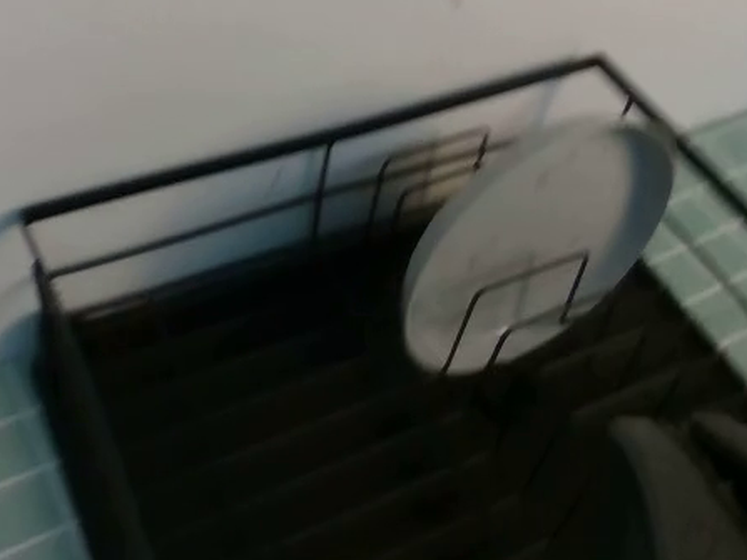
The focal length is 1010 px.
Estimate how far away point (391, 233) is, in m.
0.751
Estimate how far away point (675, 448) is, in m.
0.102
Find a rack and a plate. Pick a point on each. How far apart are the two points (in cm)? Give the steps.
Rack: at (258, 438), depth ~ 61.7 cm
Plate: at (542, 239), depth ~ 59.8 cm
Gap in the image plane ~ 20.7 cm
Depth gap = 61.7 - 59.8 = 1.9 cm
Straight-line distance = sqrt(gap in the image plane**2 + depth gap**2) = sqrt(20.7**2 + 1.9**2) = 20.8 cm
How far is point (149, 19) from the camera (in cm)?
49.8
